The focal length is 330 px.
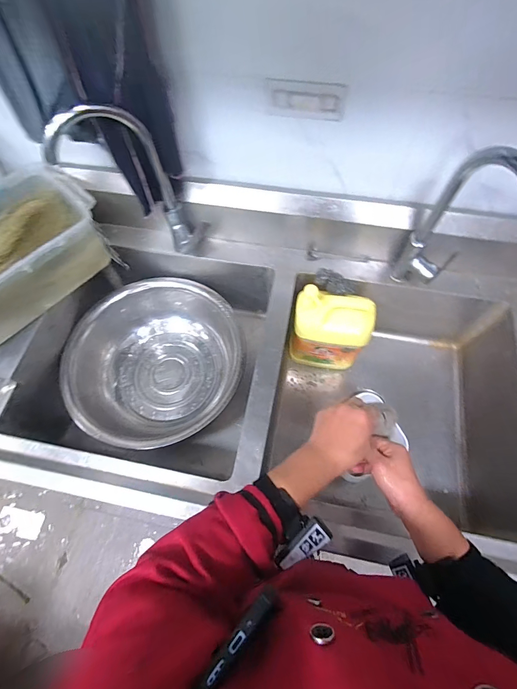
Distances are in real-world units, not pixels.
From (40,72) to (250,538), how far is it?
74.0 cm

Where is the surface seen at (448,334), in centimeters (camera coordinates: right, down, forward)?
(57.5, -3.0, 100.6)

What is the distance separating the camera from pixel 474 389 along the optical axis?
0.883 m

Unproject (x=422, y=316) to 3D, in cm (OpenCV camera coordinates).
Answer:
(50.3, -8.7, 101.9)

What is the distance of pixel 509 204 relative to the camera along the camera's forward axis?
0.706 m

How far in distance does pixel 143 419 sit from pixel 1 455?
34.1 cm

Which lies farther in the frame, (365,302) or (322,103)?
(365,302)

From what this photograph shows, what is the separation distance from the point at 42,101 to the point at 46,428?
2.237 feet

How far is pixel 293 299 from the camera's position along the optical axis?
816 mm

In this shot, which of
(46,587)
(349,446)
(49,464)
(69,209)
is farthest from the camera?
(46,587)

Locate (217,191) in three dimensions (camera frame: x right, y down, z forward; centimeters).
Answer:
(-10.0, -37.7, 82.1)

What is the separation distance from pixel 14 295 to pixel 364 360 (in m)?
0.917

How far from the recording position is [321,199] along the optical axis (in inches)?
29.57

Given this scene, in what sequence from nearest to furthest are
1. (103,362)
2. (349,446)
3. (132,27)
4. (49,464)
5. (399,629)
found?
(399,629) < (349,446) < (132,27) < (49,464) < (103,362)

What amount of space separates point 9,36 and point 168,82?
0.744 ft

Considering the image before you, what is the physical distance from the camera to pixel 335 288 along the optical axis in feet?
2.604

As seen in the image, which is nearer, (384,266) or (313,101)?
(313,101)

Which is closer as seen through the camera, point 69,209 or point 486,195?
point 486,195

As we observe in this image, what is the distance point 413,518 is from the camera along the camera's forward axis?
0.432m

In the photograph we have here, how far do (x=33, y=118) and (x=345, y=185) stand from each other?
0.598 m

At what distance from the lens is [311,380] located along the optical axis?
3.281 feet

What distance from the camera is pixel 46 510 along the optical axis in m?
1.373

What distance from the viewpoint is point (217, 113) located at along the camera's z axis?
62.8 cm
